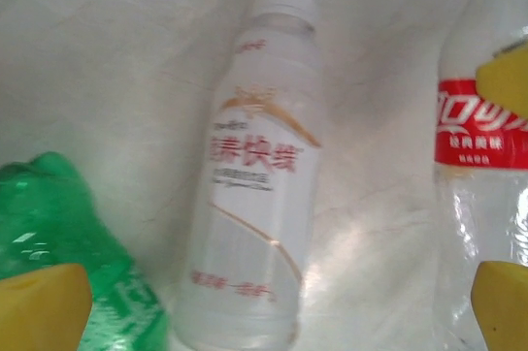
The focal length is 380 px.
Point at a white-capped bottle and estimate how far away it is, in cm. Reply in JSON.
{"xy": [258, 187], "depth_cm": 19.1}
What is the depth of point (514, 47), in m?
0.18
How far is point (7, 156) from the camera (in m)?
0.21
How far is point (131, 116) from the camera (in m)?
0.23
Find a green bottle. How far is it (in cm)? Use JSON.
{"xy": [59, 236], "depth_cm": 17.0}
